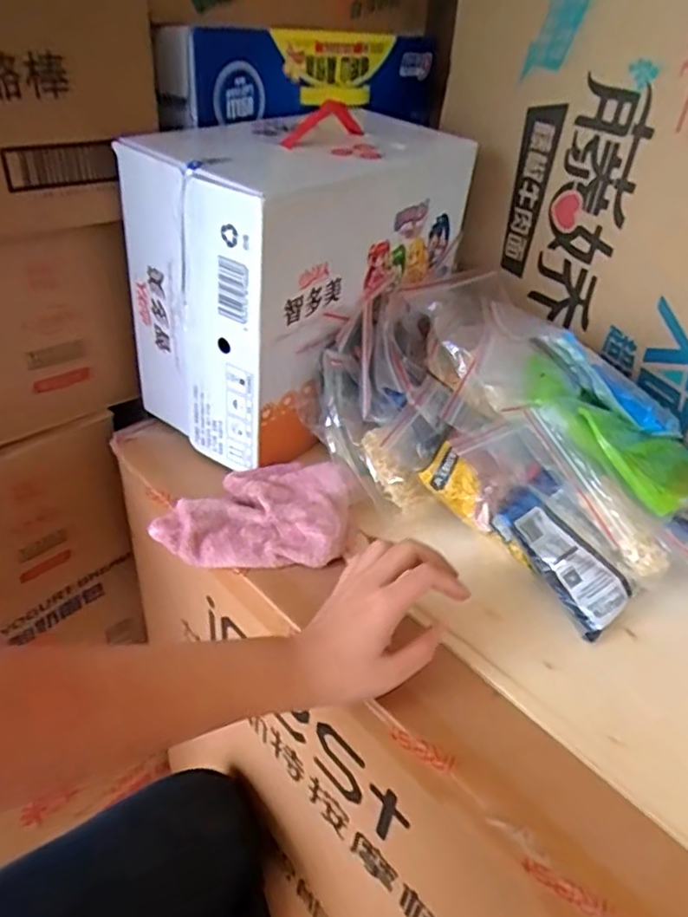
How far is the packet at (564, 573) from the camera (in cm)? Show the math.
Edge pixels: (501, 504), (616, 619)
Physical size ≈ 13.4 cm
Apparent size = √((616 − 501)² + (619 − 504)²) = 163 px
Focal length ≈ 650 px
Distance = focal length × physical size ÷ apparent size = 650 × 13.4 ÷ 163 = 53.4 cm
